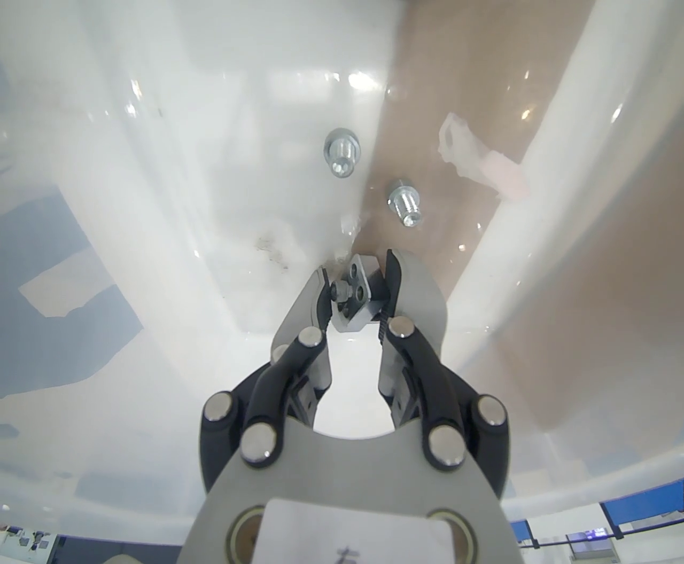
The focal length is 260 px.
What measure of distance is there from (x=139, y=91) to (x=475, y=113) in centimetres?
10.9

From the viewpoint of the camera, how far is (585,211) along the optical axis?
0.380 ft

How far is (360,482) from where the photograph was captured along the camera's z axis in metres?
0.05

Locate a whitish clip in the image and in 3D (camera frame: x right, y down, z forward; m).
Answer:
[475, 160], at (0.046, -0.041, 0.096)

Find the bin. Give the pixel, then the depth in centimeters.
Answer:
[534,213], 11.5 centimeters

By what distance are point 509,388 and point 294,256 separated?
159 mm

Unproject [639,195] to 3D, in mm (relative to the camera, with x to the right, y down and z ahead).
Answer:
(125, -33, 107)

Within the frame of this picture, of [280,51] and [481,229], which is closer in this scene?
[280,51]

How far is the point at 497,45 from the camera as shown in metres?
0.07

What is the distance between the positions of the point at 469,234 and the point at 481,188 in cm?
2.2

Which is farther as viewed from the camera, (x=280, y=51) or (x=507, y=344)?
(x=507, y=344)

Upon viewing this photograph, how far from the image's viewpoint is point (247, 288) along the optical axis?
0.13 meters

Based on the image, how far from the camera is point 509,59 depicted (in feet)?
0.25

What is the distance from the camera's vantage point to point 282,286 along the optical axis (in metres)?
0.13

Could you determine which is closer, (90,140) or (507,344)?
(90,140)

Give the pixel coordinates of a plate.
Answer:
(352,299)

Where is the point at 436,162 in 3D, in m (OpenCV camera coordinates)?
(0.031, -0.040, 0.096)

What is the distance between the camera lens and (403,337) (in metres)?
0.09

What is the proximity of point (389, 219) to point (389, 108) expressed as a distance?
0.04 metres

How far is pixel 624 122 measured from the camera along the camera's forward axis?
0.09 meters
